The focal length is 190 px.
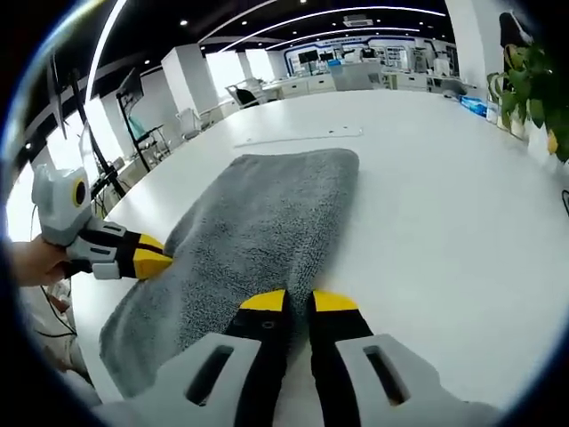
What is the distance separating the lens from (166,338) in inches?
3.72

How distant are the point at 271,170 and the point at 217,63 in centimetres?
610.6

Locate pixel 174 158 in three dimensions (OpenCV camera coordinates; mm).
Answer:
(-425, -172, 557)

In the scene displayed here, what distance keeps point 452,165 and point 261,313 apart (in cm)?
27.8

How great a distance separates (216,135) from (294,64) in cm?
722.4

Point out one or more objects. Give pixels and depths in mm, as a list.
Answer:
- table [444, 213]: 137 mm
- towel [258, 236]: 146 mm

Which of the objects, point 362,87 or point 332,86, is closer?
point 362,87

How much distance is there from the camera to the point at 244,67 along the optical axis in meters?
4.814

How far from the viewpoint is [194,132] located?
268.8 centimetres

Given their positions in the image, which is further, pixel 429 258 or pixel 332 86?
pixel 332 86

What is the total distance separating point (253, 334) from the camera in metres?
0.063

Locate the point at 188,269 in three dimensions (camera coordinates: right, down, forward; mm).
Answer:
(-90, 53, 135)

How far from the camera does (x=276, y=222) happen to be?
0.151 m

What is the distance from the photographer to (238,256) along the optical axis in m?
0.137

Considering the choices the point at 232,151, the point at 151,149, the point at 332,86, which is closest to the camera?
the point at 232,151

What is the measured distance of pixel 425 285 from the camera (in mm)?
101

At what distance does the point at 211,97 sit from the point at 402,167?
4824 millimetres

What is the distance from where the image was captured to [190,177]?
13.82 inches
